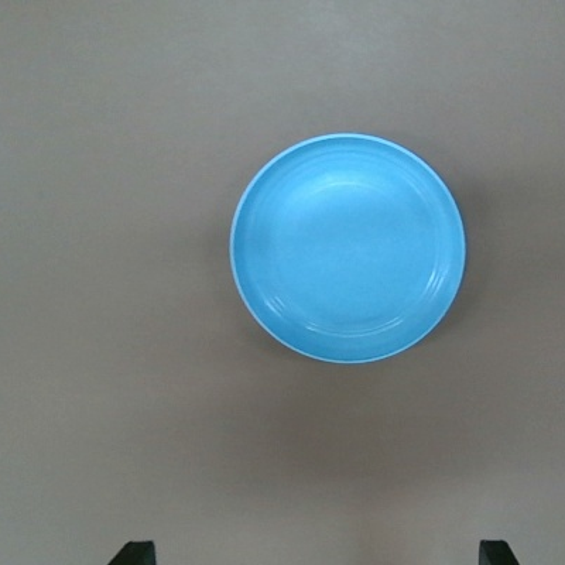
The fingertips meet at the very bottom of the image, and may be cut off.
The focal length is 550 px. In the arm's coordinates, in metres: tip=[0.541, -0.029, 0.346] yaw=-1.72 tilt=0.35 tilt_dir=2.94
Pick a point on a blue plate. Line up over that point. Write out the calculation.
Blue plate: at (346, 240)
Spot straight below the gripper: (347, 247)
Gap right in the image ≈ -0.001 m
Gap up in the image ≈ 0.005 m
Image right, in the arm's axes = (cos(yaw), sin(yaw)) = (cos(-1.72), sin(-1.72)) = (-0.149, -0.989)
Image up, in the arm's axes = (-sin(yaw), cos(yaw)) = (0.989, -0.149)
Move = gap right × image right + gap up × image up = -0.001 × (-0.149, -0.989) + 0.005 × (0.989, -0.149) = (0.005, 0.000) m
Goal = tip + move = (0.541, -0.029) + (0.005, 0.000) = (0.546, -0.029) m
Distance to move = √(0.005² + 0.000²) = 0.005 m
Lined up already (within 0.02 m)? 0.005 < 0.02, so yes
